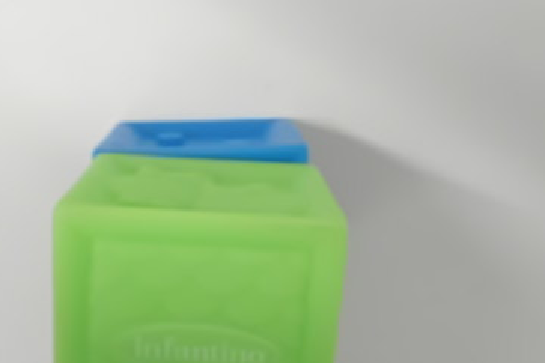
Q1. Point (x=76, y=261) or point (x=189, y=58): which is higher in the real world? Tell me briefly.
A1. Point (x=76, y=261) is higher.

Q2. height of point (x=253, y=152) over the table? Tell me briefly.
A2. Its height is 0.049 meters.

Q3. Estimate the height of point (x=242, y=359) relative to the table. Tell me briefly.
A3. It's 0.106 meters up.

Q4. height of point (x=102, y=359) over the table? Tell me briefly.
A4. Its height is 0.107 meters.

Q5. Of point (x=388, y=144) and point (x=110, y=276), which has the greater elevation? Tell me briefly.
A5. Point (x=110, y=276) is higher.

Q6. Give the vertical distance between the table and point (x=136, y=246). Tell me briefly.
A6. Its height is 0.107 meters.

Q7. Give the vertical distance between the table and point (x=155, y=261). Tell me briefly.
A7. Its height is 0.107 meters.

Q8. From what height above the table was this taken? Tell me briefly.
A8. It's 0.237 meters up.

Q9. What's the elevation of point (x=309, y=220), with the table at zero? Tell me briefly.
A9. Its height is 0.103 meters.

